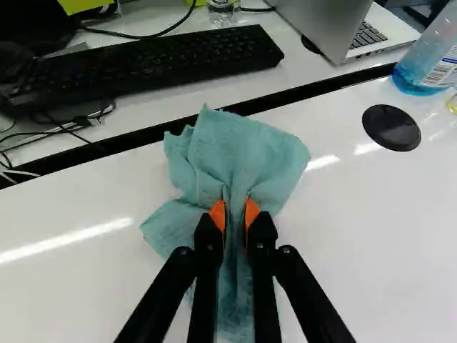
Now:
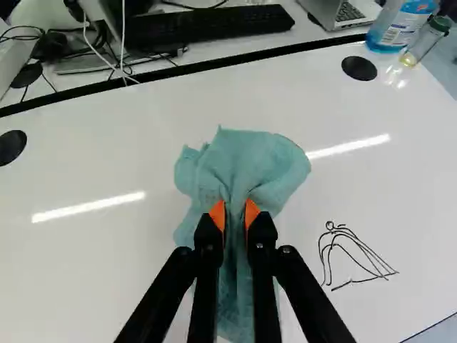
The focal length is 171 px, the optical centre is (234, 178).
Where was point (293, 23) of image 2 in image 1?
[282, 56]
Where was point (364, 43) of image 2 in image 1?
[390, 79]
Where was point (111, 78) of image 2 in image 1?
out of view
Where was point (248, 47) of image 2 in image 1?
[212, 100]
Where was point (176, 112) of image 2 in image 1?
[77, 245]
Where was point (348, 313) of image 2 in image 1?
out of view
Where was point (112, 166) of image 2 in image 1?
out of view
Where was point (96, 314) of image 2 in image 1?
out of view
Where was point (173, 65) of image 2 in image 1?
[83, 142]
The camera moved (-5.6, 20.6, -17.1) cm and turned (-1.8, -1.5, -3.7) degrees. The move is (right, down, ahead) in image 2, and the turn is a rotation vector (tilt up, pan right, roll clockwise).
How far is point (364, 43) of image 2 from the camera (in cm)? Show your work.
Match in image 1: (390, 79)
Lens distortion: small
Corrected for the turn = (390, 79) rotated by (1.8, 1.5, 3.7) degrees = (408, 80)
Parallax in x = 408 - 364 = 44 px
Pixels from centre = 408 - 234 = 174 px
Depth = (focal length * move right - pixels from centre * move ahead) / parallax = (171 * (-5.6) - 174 * (-17.1)) / 44 = (-957.6 - (-2975.4)) / 44 = 2017.8 / 44 = 45.9 cm
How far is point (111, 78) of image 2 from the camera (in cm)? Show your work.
Match in image 1: out of view, so can't triangulate
Estimated depth ~ 40.5 cm
